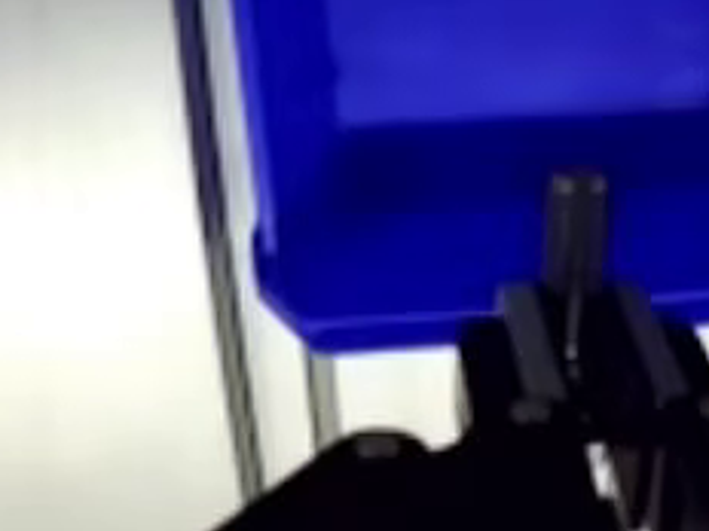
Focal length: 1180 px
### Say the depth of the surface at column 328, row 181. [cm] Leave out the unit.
34.0

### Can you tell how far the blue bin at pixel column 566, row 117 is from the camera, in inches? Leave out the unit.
13.4

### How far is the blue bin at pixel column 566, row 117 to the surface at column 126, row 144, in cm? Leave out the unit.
12.9

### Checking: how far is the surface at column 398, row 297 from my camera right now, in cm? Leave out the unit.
30.3

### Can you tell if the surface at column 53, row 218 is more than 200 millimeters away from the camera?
yes

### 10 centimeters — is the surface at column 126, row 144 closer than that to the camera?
no

